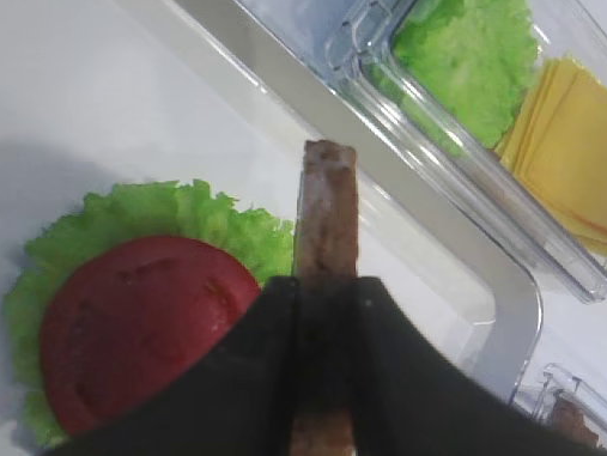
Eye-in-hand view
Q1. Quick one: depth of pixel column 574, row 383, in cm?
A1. Roughly 30.3 centimeters.

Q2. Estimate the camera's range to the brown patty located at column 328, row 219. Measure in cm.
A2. The brown patty located at column 328, row 219 sits about 12.3 centimeters away.

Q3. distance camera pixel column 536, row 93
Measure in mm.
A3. Somewhere near 318 millimeters.

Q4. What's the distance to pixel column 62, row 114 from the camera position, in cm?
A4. Depth: 24.1 centimeters.

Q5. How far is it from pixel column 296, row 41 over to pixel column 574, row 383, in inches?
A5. It comes to 8.9 inches.

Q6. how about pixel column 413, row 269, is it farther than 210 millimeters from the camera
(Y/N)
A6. Y.

